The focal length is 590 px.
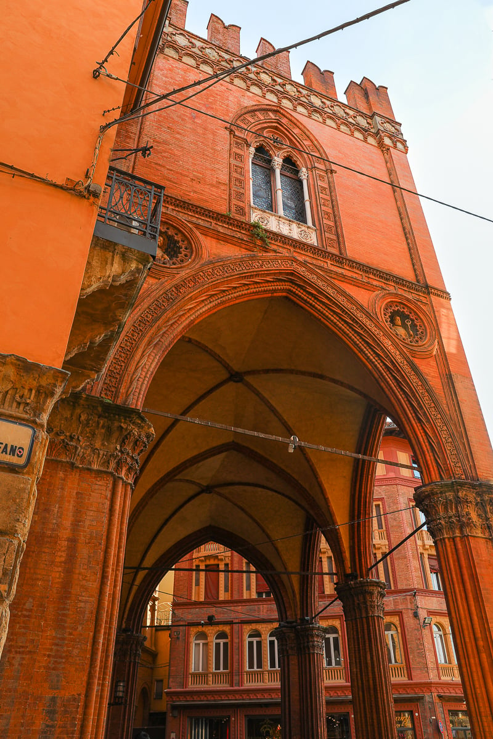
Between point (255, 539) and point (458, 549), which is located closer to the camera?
point (458, 549)

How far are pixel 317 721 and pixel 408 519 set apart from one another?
10.2m

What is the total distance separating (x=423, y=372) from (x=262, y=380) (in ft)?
12.4

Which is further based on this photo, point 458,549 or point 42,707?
point 458,549

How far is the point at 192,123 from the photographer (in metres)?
11.3

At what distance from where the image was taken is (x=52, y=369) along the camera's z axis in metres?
3.71

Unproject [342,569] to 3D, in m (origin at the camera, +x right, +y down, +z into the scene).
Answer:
(2.11, 4.37, 12.80)

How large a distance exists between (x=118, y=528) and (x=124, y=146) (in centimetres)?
654

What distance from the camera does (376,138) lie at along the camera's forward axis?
14.6m

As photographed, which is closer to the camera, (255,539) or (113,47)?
(113,47)

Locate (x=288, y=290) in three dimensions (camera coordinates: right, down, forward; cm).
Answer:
(72, -137, 1011)

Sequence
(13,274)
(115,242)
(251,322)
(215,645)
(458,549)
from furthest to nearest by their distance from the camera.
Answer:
(215,645) → (251,322) → (458,549) → (115,242) → (13,274)

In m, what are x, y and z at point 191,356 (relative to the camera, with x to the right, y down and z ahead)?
(-1.14, -0.26, 12.15)

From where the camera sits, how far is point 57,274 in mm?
4105

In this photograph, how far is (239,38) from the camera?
45.9 feet

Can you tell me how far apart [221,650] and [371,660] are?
39.6 ft

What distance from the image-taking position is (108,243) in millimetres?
5027

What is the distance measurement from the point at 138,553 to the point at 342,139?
12106mm

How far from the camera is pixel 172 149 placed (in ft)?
34.5

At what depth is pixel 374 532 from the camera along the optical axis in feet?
72.1

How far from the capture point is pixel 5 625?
3.12 metres

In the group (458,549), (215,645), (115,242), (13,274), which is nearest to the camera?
(13,274)

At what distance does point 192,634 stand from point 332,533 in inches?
463
